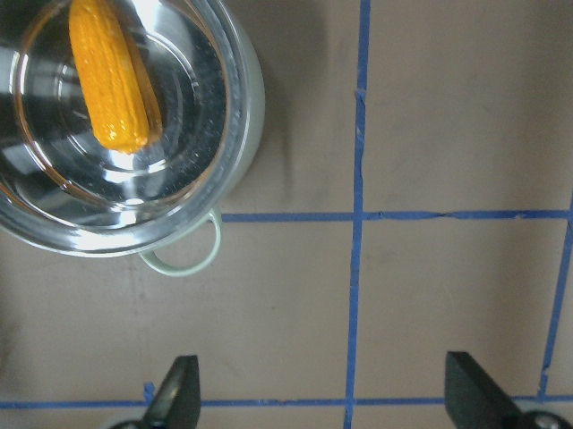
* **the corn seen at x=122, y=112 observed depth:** 342 mm.
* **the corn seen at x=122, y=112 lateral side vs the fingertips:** Left.
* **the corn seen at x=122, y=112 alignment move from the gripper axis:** 150 mm left / 126 mm up.
